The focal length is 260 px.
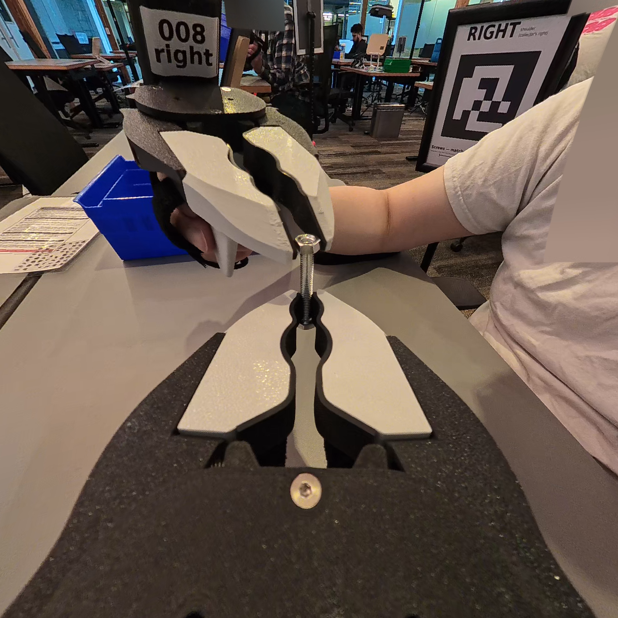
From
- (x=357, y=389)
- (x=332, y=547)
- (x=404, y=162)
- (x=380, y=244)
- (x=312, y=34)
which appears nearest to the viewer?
(x=332, y=547)

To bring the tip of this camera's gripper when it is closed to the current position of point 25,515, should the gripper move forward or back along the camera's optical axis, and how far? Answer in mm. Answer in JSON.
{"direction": "forward", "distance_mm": 47}

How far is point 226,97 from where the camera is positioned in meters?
0.158

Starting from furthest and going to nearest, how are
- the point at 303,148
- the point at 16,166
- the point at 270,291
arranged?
1. the point at 16,166
2. the point at 270,291
3. the point at 303,148

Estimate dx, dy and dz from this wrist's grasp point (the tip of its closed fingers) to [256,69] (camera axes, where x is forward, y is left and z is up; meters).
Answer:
(1.566, 0.344, 1.573)

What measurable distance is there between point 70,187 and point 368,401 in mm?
977

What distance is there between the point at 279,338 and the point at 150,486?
53mm

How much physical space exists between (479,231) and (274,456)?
38.0 centimetres

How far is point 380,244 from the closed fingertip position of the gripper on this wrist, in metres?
0.301

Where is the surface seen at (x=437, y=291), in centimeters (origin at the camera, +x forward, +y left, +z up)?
(38.8, -19.2, 2.6)

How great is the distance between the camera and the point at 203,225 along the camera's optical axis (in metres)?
0.146

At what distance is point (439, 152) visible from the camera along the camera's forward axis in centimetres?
68.4

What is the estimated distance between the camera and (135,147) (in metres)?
0.116

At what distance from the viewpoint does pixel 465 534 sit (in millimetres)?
44

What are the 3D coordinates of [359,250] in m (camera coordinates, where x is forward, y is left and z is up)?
(0.406, -0.079, 0.091)

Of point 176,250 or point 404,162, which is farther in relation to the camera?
point 404,162

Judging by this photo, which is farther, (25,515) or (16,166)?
(16,166)

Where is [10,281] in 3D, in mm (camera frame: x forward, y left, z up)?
(377, 433, 40)

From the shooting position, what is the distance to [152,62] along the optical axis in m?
0.147

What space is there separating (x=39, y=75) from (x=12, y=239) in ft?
14.164

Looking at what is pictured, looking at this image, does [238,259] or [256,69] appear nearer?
[238,259]

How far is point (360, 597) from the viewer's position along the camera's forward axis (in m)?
0.038

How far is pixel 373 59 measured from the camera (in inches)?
162.12

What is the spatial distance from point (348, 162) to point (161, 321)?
3.283m

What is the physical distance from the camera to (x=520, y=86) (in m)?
0.513

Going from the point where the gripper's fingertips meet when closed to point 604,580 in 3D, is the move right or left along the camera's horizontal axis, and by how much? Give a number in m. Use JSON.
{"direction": "right", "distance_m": 0.202}

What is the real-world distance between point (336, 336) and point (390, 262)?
37.8 cm
